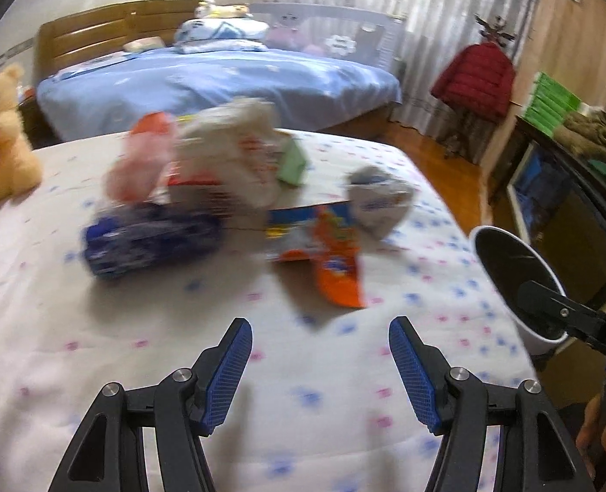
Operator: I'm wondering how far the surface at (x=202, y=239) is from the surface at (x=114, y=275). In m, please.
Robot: 0.076 m
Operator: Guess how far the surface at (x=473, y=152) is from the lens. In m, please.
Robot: 1.988 m
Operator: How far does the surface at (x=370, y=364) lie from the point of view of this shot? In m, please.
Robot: 0.171 m
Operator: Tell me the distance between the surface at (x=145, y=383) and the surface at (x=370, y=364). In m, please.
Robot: 0.147 m
